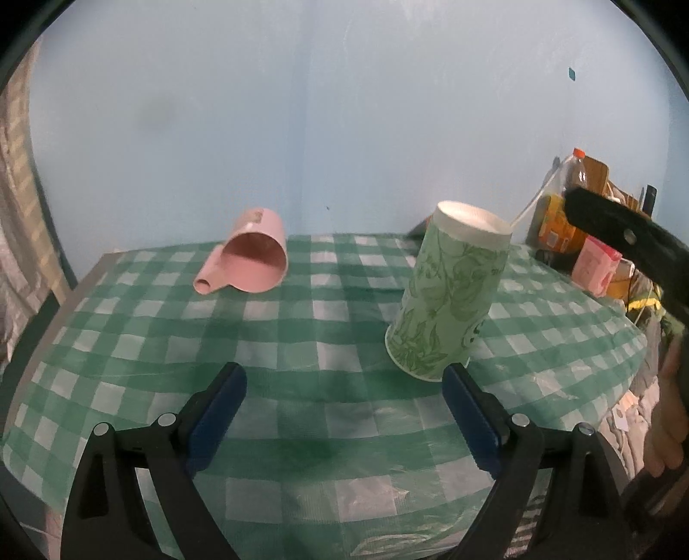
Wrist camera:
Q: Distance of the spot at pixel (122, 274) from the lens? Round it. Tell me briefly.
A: 28 centimetres from the camera.
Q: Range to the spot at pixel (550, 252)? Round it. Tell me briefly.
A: Somewhere near 42 centimetres.
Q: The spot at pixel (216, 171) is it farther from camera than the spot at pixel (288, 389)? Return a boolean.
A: true
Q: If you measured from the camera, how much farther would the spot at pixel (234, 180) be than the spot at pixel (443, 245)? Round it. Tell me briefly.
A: Looks like 17 centimetres.
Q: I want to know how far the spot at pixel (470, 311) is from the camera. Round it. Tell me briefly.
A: Roughly 17 centimetres.
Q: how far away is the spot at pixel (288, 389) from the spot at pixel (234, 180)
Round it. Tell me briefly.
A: Close to 30 centimetres.
